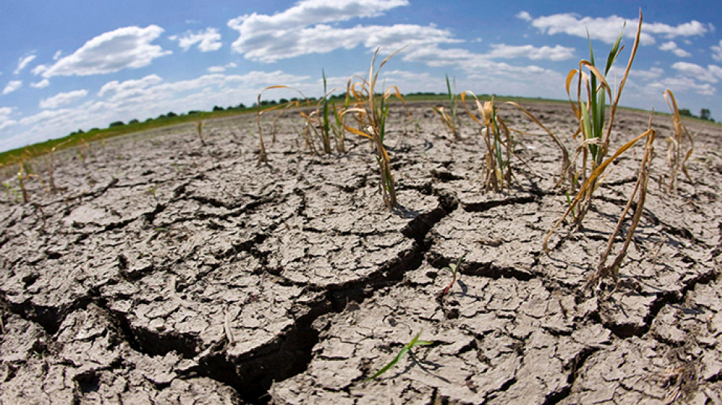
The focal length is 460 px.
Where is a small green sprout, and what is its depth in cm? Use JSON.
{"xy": [401, 355], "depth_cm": 46.4}
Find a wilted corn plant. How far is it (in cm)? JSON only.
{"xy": [599, 154], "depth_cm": 65.1}
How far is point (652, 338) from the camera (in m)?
0.511
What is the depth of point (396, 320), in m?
0.548
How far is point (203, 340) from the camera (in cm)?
54.5
